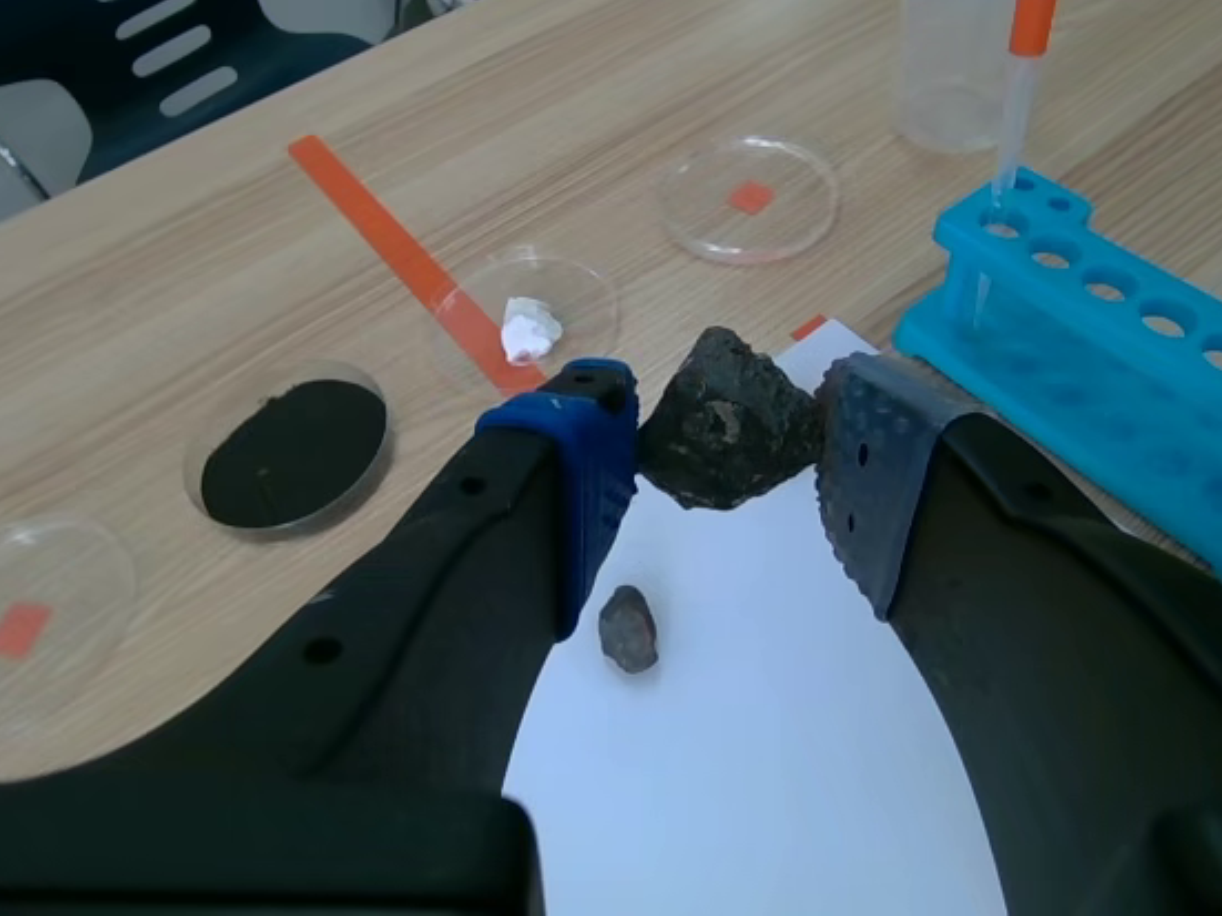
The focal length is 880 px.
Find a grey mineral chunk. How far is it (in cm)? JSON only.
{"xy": [735, 429], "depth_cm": 12.8}
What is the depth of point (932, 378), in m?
0.364
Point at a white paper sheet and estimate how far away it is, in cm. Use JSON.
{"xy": [768, 772], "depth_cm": 27.4}
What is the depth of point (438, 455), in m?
0.366
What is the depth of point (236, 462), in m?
0.371
